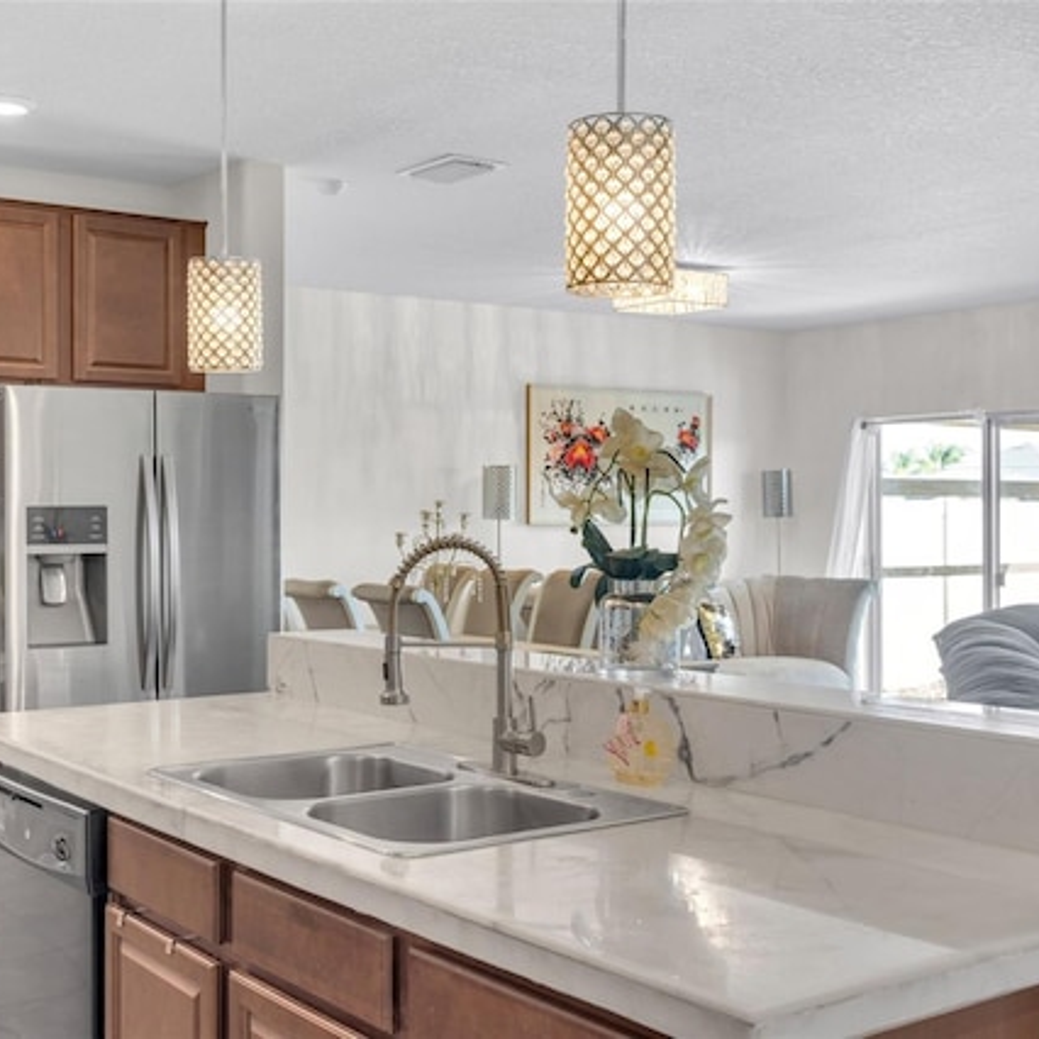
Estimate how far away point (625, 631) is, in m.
2.443
